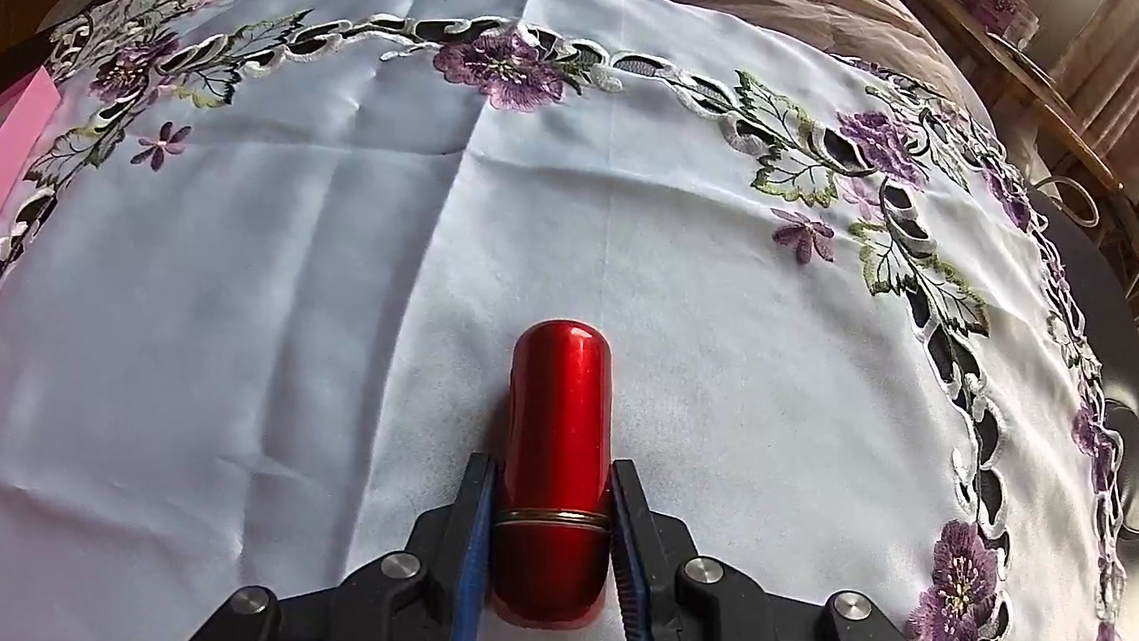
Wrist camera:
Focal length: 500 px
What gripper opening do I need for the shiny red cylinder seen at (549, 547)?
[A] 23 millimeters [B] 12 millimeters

A

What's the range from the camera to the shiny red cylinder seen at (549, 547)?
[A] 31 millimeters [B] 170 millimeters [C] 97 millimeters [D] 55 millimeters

C

